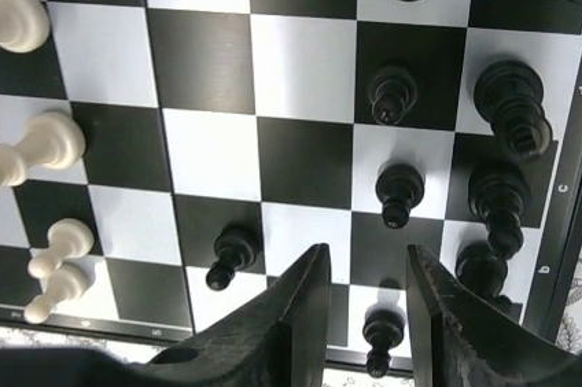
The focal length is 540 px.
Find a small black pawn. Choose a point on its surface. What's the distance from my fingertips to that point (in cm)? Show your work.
Where the fingertips would meet: pixel (364, 261), depth ≈ 14.9 cm
Small black pawn: pixel (238, 246), depth ≈ 19.0 cm
Forward = object depth - fingertip depth = 19.0 - 14.9 = 4.1 cm
Right of the fingertips ≈ -4.5 cm
Down from the fingertips ≈ 0.0 cm
Straight-line distance = √(forward² + right² + down²) = √(4.1² + (-4.5)² + 0.0²) = 6.1 cm
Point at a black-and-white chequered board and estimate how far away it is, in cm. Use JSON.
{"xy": [225, 19], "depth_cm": 15.9}
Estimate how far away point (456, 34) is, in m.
0.153
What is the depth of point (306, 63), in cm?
16.2
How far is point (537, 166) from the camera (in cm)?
16.8
